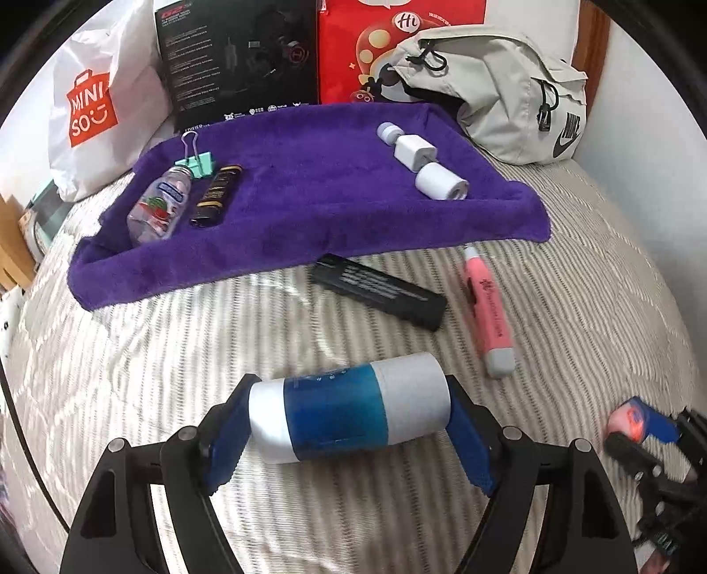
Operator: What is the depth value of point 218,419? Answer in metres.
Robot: 0.078 metres.
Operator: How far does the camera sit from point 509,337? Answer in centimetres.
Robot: 13.1 centimetres.
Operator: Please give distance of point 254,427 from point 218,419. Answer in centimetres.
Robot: 1.4 centimetres.
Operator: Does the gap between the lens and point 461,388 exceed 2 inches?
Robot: Yes.
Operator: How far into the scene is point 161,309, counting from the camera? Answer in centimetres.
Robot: 15.0 centimetres.
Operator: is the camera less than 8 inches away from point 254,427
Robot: Yes.
